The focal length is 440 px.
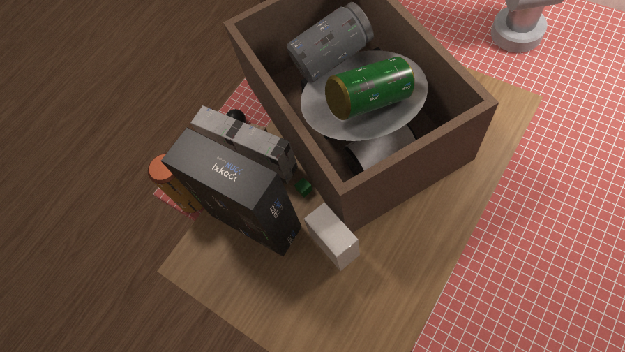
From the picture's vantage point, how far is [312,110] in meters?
0.72

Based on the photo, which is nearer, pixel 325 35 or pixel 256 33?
pixel 325 35

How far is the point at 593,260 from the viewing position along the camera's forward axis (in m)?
0.68

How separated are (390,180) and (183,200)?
1.132ft

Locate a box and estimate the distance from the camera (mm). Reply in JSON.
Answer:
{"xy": [247, 141], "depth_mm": 735}

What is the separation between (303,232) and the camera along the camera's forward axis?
2.471 feet

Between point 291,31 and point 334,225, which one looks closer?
point 334,225

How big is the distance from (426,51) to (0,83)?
95.68 inches

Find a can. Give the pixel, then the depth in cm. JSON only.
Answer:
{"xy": [369, 87], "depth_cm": 62.5}

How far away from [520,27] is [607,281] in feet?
1.52

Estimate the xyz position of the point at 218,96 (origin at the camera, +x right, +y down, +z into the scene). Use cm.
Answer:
(-44.1, -37.2, 209.3)

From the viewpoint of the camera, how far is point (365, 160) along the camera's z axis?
0.71 metres

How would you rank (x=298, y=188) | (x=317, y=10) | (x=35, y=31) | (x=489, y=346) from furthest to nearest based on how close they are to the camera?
(x=35, y=31) > (x=317, y=10) > (x=298, y=188) > (x=489, y=346)

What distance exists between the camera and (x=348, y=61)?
770 millimetres

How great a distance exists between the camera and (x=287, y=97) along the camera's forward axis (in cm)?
87.5

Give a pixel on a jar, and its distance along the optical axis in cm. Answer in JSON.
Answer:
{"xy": [330, 41], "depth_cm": 69.6}

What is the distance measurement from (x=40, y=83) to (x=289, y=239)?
2132 mm

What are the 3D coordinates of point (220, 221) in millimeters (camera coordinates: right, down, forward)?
(-161, 79, 780)

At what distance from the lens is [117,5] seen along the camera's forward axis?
2457 mm

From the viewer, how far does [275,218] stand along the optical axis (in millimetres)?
632
